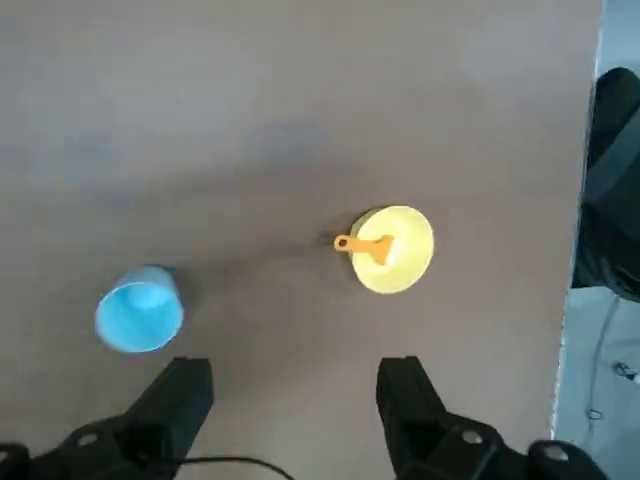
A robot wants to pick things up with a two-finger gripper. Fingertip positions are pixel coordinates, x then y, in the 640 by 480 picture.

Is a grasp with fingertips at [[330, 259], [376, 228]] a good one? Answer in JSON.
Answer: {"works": true}

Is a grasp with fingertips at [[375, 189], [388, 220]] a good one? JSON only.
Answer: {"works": true}

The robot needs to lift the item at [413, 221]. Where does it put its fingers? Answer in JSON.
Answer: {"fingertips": [[350, 281], [383, 231]]}

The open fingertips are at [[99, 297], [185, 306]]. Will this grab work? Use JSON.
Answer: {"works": true}

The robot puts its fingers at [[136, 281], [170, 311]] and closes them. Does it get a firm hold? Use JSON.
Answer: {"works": false, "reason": "too_narrow"}

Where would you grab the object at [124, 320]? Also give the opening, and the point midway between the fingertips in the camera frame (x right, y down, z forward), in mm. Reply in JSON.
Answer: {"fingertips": [[103, 284], [185, 298]], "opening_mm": 90, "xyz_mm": [-206, 55, 449]}

